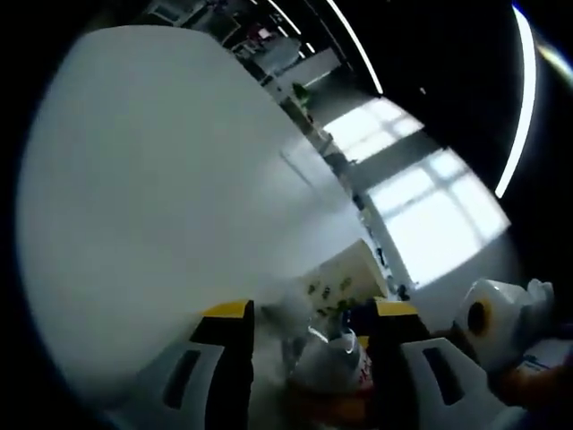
**Question:** Can you tell me which is farther away, the white paper cup located at (345, 273) or the spot at (197, 107)?
**Answer:** The spot at (197, 107) lies farther out.

**Question:** Say how much deeper the spot at (278, 82) sits than the spot at (258, 309). I need it in cm.
**Answer:** Something like 217.2 centimetres.

**Question:** What's the extra depth of the spot at (327, 144) beyond the spot at (262, 362)? I need it in cm.
**Answer:** Approximately 129.7 centimetres.

